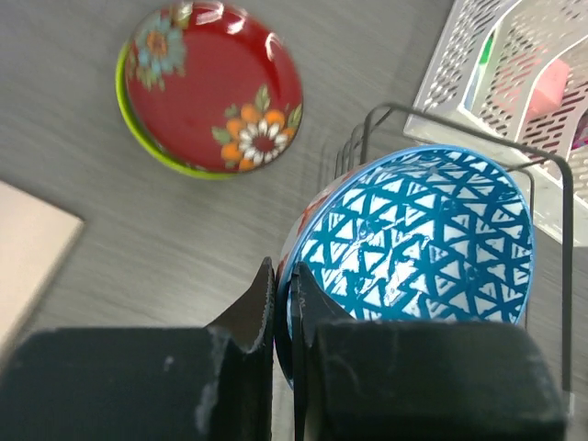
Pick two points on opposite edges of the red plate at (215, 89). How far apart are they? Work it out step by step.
Real span: about 15.6 cm
Edges: (126, 87), (300, 87)
Apparent span = 300 - 126 = 174 px
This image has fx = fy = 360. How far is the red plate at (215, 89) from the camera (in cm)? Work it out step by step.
Distance from the camera = focal length * real span / apparent span = 360 * 15.6 / 174 = 32.3 cm
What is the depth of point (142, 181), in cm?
33.0
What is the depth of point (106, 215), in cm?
31.7
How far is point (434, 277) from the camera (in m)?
0.182
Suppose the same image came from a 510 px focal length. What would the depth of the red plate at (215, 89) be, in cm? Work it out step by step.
Distance from the camera = focal length * real span / apparent span = 510 * 15.6 / 174 = 45.7 cm
